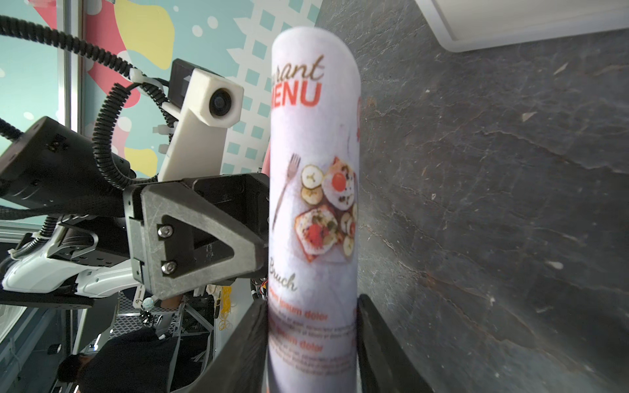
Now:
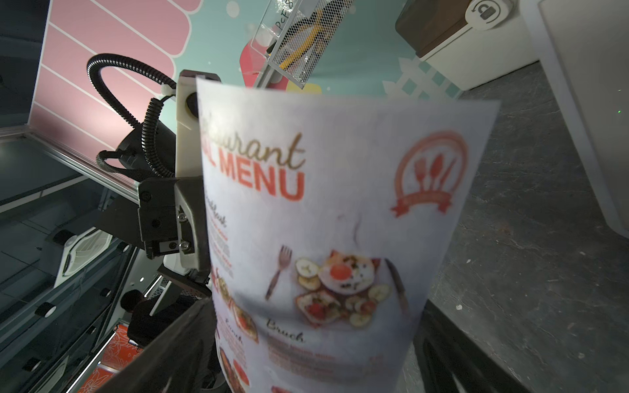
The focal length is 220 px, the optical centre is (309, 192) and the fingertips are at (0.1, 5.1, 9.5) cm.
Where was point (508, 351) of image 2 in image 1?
[382, 224]
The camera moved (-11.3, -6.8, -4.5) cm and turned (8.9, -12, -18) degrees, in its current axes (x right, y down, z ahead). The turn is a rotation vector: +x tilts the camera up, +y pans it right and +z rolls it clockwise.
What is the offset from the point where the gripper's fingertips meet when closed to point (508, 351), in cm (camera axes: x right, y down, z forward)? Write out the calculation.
Same point in image 1: (382, 224)
Lens distortion: small
Corrected for the turn = (382, 224) rotated by (-8.9, 12, 18) degrees = (420, 297)
Disparity in x = 420 - 508 = -88 px
Pixels from centre = 420 - 309 = 111 px
Depth = (focal length * move right - pixels from centre * move ahead) / disparity = (220 * (-11.3) - 111 * (-4.5)) / (-88) = (-2486 - (-499.5)) / (-88) = -1986.5 / (-88) = 22.6 cm
Right of the camera ≈ 20.5 cm
Down from the camera ≈ 15.3 cm
Offset = (right, down, depth) - fingertips = (20.5, 15.3, 22.6) - (0.1, 5.1, 9.5) = (20.4, 10.2, 13.1) cm
Between the fingers? no
